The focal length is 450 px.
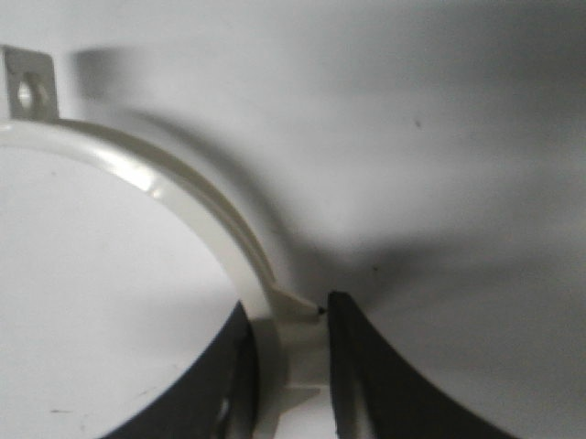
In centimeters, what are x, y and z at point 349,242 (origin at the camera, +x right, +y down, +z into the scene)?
(1.7, 1.0, 12.6)

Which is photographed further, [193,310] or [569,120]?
[193,310]

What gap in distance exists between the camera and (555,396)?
13.2 cm

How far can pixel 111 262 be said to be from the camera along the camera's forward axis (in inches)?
5.34

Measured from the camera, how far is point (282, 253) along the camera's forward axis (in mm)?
129

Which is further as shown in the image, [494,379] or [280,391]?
[494,379]

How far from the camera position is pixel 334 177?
122 mm

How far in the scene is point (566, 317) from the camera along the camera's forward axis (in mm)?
126

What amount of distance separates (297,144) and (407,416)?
0.244 feet

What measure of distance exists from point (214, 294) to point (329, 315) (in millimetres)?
46

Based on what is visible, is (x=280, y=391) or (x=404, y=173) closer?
(x=280, y=391)

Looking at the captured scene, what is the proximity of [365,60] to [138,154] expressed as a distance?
0.061m

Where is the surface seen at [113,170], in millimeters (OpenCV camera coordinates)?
(-37, -8, 94)

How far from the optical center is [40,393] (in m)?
0.149

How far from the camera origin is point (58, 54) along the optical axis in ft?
0.396

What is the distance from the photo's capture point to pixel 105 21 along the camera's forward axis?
0.117 meters

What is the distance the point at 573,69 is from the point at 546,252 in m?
0.047

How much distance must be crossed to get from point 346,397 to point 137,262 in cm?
8.5

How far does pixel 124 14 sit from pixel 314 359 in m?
0.098

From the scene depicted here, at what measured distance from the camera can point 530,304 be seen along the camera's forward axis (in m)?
0.126

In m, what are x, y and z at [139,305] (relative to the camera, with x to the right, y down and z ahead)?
(-0.046, 0.030, 0.138)
